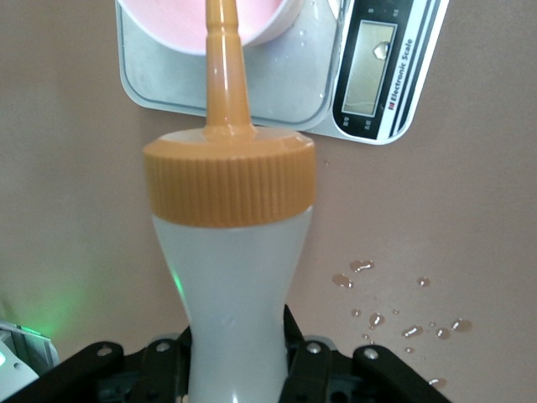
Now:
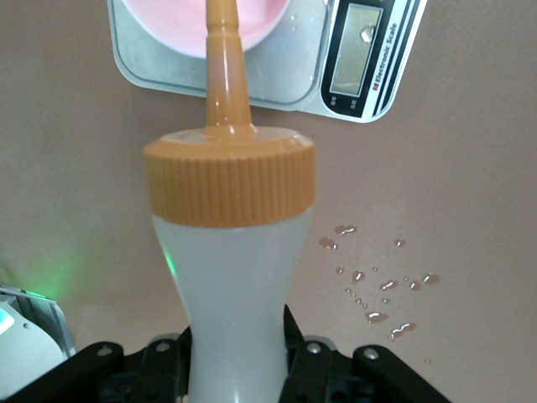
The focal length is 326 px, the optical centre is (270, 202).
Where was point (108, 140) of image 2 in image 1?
[114, 166]
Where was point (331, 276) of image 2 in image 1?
[347, 319]
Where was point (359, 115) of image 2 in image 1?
[374, 136]
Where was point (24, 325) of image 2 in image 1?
[15, 365]
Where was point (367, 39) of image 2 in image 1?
[381, 56]
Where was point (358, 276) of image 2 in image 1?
[377, 320]
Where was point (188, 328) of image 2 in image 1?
on the gripper
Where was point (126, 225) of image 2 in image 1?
[127, 256]
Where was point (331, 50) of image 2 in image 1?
[343, 68]
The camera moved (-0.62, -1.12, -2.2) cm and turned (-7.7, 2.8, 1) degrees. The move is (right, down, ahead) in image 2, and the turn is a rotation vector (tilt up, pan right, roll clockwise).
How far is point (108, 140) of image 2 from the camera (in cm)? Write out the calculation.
In image 1: (114, 166)
Lens distortion: small
With the camera's turn undone = (114, 166) rotated by (7.7, -2.8, -1) degrees = (89, 122)
Parallax in x = 89 - 108 = -19 px
Pixels from centre = 89 - 270 = -181 px
Depth = (focal length * move right - pixels from centre * move ahead) / parallax = (326 * (-0.62) - (-181) * (-2.2)) / (-19) = (-202.12 - 398.2) / (-19) = -600.32 / (-19) = 31.6 cm
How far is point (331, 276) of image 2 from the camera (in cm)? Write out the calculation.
In image 1: (347, 319)
Lens distortion: small
With the camera's turn undone = (347, 319) rotated by (7.7, -2.8, -1) degrees = (329, 269)
Parallax in y = 269 - 276 = -7 px, too small to triangulate
Estimated depth: about 34.2 cm
